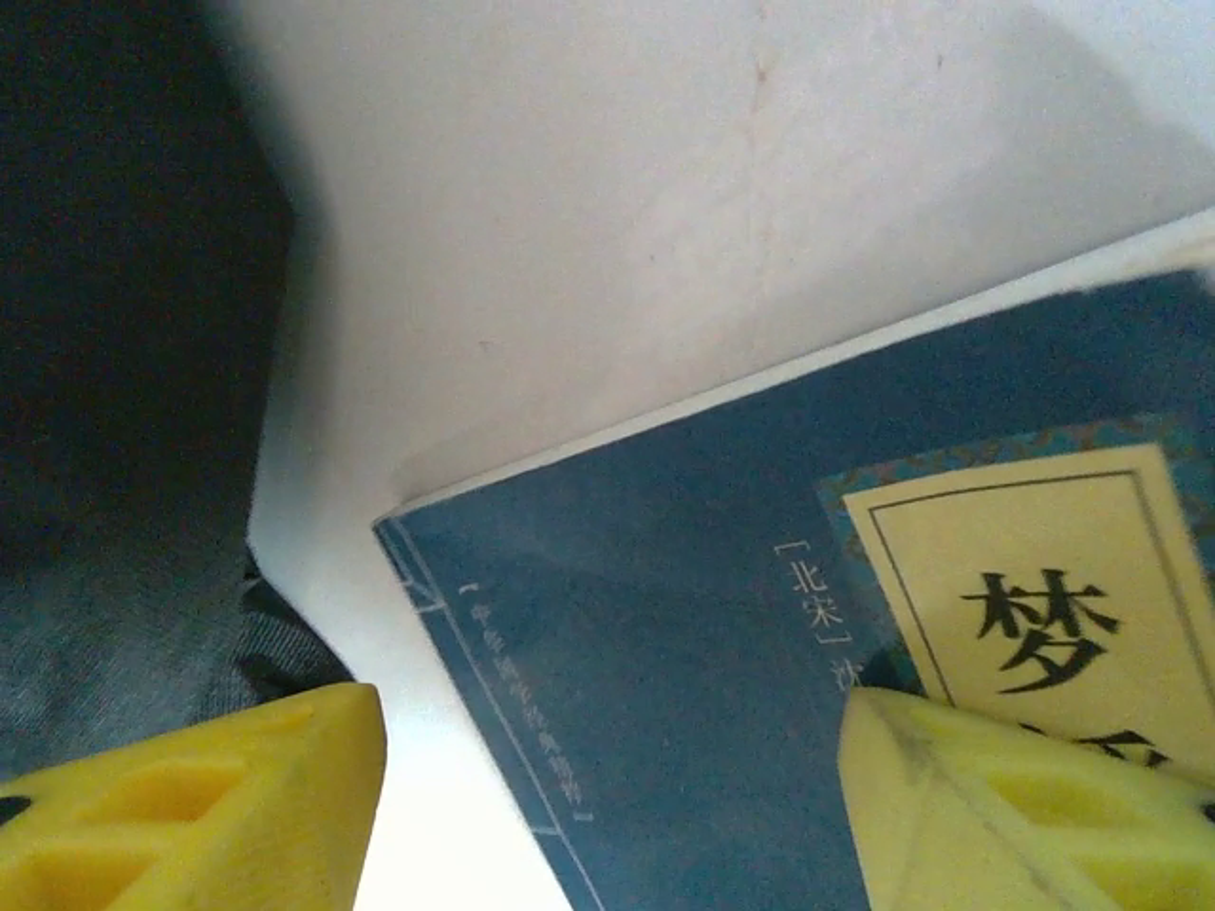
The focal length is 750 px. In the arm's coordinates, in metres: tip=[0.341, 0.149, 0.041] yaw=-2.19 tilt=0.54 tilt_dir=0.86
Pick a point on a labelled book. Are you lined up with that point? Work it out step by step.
Labelled book: pixel (722, 627)
Spot straight below the gripper: (676, 646)
Gap right in the picture ≈ 0.007 m
Gap up in the picture ≈ 0.006 m
Picture right, in the arm's axes = (cos(yaw), sin(yaw)) = (cos(-2.19), sin(-2.19)) = (-0.580, -0.814)
Picture up, in the arm's axes = (-sin(yaw), cos(yaw)) = (0.814, -0.580)
Move = gap right × picture right + gap up × picture up = 0.007 × (-0.580, -0.814) + 0.006 × (0.814, -0.580) = (0.001, -0.009) m
Goal = tip + move = (0.341, 0.149) + (0.001, -0.009) = (0.342, 0.140) m
Distance to move = √(0.001² + (-0.009)²) = 0.009 m
Lined up (within 0.02 m)? 0.009 < 0.02, so yes
